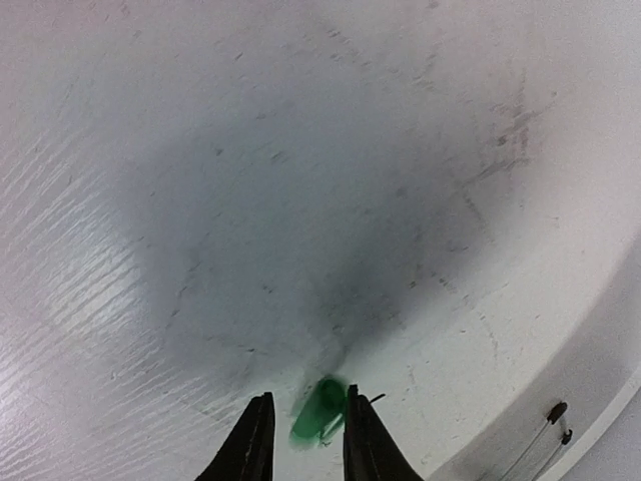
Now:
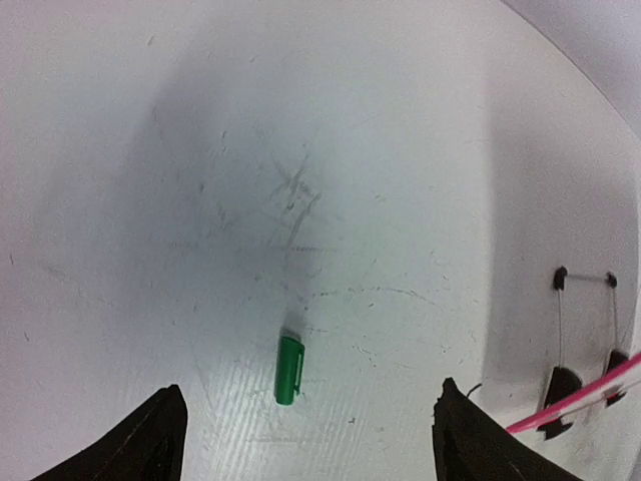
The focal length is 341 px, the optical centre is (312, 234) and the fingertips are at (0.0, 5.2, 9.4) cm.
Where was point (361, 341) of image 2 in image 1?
[420, 365]
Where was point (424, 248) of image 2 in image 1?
[537, 307]
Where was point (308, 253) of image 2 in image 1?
[471, 217]
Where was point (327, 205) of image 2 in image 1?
[525, 180]
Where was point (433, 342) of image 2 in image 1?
[460, 405]
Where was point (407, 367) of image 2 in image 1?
[422, 417]
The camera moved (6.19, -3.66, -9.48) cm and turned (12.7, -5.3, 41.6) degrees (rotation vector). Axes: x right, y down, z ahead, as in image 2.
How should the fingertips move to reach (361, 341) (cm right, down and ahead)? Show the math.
Match in image 1: (420, 365)
Lens distortion: large, but it mostly cancels out here
Without the rotation = (420, 365) rotated by (-12.7, 5.3, -41.6) degrees = (562, 325)
Disparity in x = 562 - 361 = 201 px
Pixels from centre = 562 - 312 = 250 px
Depth = (focal length * move right - pixels from centre * move ahead) / disparity = (341 * 6.19 - 250 * (-9.48)) / 201 = (2110.79 - (-2370)) / 201 = 4480.79 / 201 = 22.3 cm
Right of the camera ~ 3.3 cm
Down from the camera ~ 7.3 cm
From the fingertips = (right, down, depth) - fingertips = (3.3, 7.3, 22.3) - (0.0, 5.2, 9.4) = (3.3, 2.1, 12.9) cm
Would closing now pinch that exact spot? no
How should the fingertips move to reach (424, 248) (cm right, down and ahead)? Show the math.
Match in image 1: (537, 307)
Lens distortion: too large to triangulate
Estimated depth ~ 23.6 cm
Right of the camera ~ 8.0 cm
Down from the camera ~ 1.0 cm
From the fingertips = (right, down, depth) - fingertips = (8.0, 1.0, 23.6) - (0.0, 5.2, 9.4) = (8.0, -4.2, 14.2) cm
Would closing now pinch that exact spot? no
